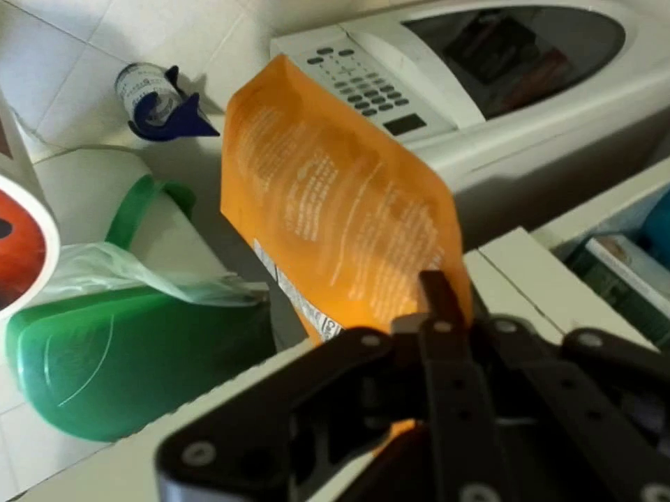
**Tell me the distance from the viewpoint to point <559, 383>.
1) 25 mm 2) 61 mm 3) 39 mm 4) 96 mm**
4

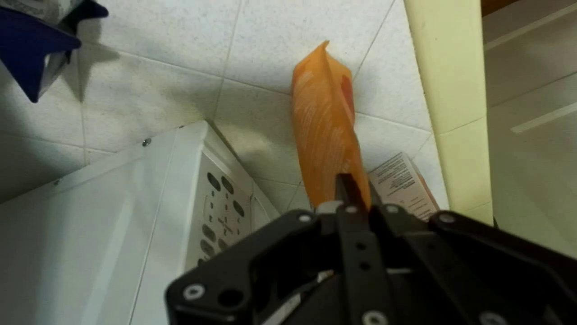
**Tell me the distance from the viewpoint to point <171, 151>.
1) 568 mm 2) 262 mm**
2

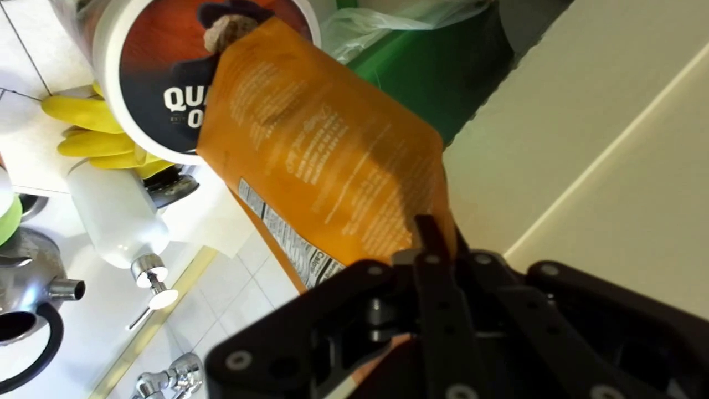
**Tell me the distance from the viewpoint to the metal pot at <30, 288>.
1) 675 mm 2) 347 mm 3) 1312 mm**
1

